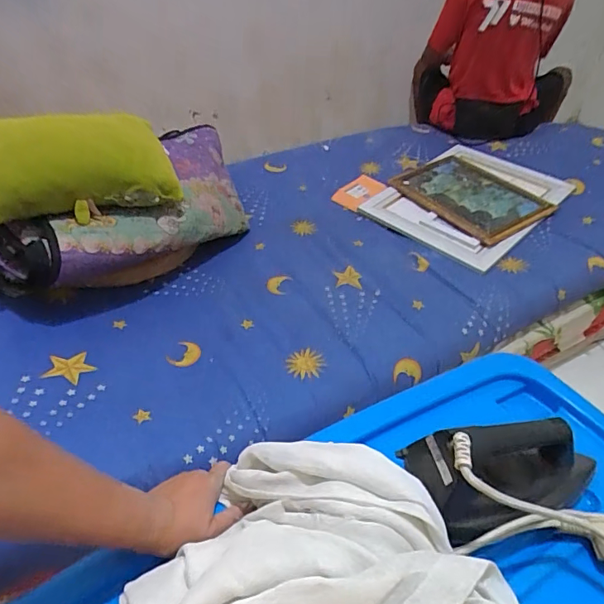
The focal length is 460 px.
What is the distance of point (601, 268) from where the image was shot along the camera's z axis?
42.37 inches

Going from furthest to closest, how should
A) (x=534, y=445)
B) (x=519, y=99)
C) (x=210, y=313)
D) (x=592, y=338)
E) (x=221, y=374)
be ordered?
(x=519, y=99) → (x=592, y=338) → (x=210, y=313) → (x=221, y=374) → (x=534, y=445)

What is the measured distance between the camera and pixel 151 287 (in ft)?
3.336

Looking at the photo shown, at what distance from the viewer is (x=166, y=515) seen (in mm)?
446

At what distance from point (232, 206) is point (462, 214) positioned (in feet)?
1.953

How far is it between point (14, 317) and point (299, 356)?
547mm

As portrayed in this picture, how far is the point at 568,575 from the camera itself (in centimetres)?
43.6

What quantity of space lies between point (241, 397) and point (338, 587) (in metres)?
0.501

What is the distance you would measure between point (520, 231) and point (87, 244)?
1.001m

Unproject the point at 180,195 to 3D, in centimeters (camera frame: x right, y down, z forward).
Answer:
(-24.5, -21.5, 93.3)

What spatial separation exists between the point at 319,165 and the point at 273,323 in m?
0.648

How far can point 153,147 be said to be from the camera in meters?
0.908

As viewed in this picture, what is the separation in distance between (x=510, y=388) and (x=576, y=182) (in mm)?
909

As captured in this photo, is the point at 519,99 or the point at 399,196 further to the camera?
the point at 519,99

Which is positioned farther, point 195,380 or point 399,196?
point 399,196

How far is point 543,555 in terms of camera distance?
1.470 ft

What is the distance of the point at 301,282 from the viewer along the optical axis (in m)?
1.044

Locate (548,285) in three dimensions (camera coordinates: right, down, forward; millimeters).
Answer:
(546, -38, 1025)

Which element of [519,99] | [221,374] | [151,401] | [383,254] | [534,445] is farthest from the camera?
[519,99]

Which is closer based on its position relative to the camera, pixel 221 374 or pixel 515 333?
pixel 221 374

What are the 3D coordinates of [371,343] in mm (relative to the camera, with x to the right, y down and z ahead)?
(135, 81, 899)

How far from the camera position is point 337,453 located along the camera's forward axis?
1.530ft

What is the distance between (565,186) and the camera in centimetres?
126.4
